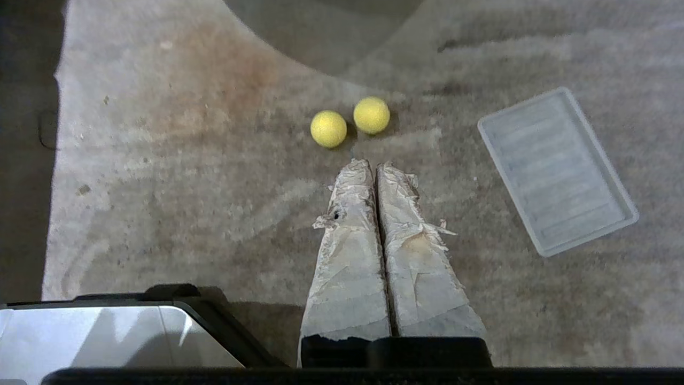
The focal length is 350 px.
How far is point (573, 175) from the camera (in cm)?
62.2
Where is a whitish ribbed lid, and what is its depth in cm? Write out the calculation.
Location: (556, 170)
Opposite edges: (524, 101), (591, 240)
Size in the image = √((591 − 524)² + (240 − 101)²) = 154 px
True size ≈ 27.6 cm
Depth = focal length × true size / size in the image = 350 × 27.6 / 154 = 62.7 cm
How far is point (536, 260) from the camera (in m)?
0.606
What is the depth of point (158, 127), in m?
0.715
